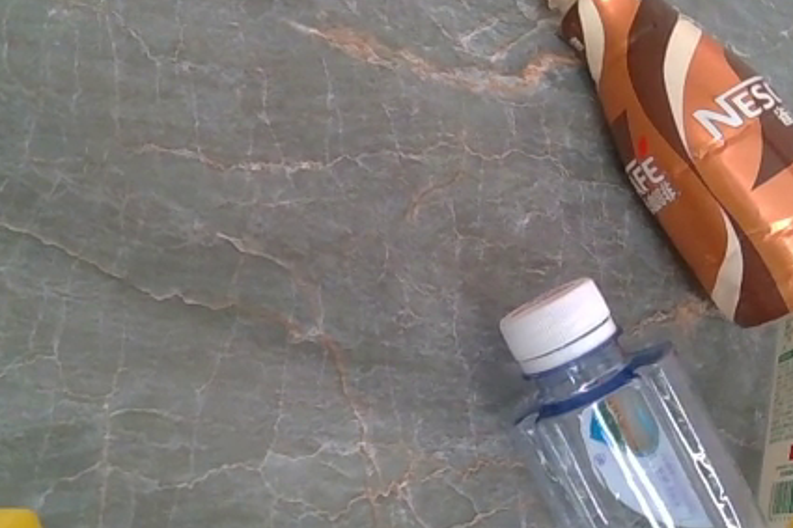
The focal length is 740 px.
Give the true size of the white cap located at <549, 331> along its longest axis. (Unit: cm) 3.1
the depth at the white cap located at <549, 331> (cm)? 21.1
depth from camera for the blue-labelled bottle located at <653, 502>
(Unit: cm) 20.3
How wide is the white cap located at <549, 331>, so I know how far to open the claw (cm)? 2.1
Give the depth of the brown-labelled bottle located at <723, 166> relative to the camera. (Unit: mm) 246
